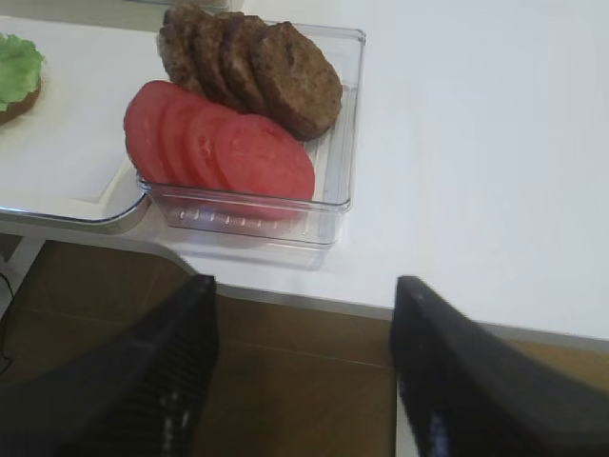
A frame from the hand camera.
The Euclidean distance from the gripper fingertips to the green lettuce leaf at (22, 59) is 39 centimetres.
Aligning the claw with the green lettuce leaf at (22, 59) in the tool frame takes 23 centimetres to the left and 4 centimetres up.
